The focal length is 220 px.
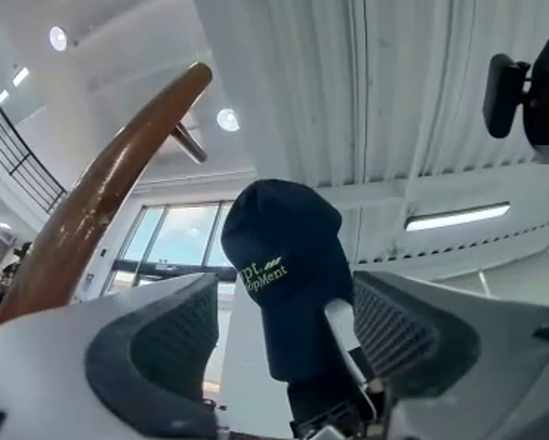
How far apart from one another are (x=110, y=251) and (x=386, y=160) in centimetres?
620.3

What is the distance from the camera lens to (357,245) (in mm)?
3173

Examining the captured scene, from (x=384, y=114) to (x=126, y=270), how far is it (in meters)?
5.91

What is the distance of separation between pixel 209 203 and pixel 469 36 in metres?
5.76

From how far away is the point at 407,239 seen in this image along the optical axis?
2984 mm

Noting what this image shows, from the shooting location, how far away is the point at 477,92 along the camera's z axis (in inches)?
45.13

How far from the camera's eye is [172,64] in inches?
151.96

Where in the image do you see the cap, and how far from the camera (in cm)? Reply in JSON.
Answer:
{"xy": [289, 277], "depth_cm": 24.8}

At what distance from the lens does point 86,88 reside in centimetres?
435.4

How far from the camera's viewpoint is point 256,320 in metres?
3.63

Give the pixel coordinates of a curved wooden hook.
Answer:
(91, 212)

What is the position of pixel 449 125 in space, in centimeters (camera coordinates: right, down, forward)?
(145.1, -71.0, 142.8)

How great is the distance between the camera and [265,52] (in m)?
1.16

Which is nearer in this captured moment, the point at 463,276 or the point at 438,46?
the point at 438,46

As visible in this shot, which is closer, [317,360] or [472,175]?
[317,360]

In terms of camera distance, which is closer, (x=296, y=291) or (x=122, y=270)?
(x=296, y=291)

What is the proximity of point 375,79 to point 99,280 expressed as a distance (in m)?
6.34

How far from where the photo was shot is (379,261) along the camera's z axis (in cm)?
365.6

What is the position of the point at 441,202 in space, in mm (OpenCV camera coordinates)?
(1688, -105, 1952)
